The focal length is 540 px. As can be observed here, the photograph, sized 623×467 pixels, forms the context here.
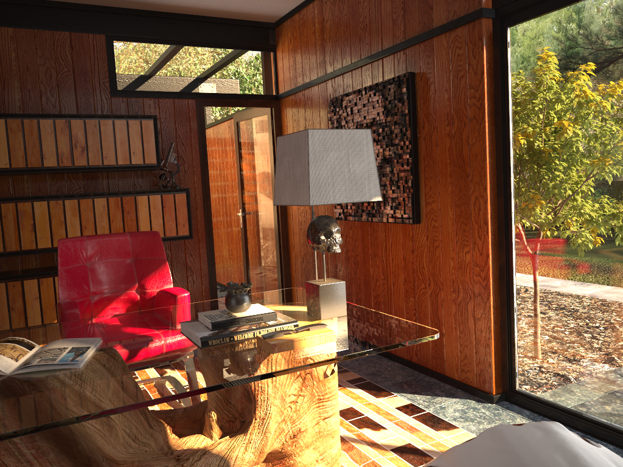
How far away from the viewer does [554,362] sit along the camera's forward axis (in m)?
2.53

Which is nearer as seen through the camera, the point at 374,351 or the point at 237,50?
the point at 374,351

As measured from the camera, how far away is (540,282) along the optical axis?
2.56 metres

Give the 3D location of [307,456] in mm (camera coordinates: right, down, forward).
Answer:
(-15, 866, 2090)

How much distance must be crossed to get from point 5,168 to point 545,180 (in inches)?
128

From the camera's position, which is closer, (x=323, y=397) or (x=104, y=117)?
(x=323, y=397)

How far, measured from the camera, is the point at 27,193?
151 inches

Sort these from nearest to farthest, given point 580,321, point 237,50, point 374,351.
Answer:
point 374,351 → point 580,321 → point 237,50

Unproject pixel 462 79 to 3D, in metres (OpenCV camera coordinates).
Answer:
(0.78, -0.79, 2.77)

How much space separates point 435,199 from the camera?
3.04 meters

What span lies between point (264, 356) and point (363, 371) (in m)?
1.77

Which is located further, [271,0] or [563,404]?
[271,0]

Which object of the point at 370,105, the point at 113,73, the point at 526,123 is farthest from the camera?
the point at 113,73

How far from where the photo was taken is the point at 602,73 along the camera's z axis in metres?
2.20

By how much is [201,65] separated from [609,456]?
4.00m

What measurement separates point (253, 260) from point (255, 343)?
11.2ft

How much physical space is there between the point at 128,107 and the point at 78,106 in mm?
348

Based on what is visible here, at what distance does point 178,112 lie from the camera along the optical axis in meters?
4.31

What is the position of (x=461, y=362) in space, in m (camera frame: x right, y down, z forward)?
(0.83, 0.71, 2.97)

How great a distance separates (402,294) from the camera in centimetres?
339

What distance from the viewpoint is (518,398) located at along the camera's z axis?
8.91ft

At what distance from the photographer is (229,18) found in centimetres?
444

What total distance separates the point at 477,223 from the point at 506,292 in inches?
14.7
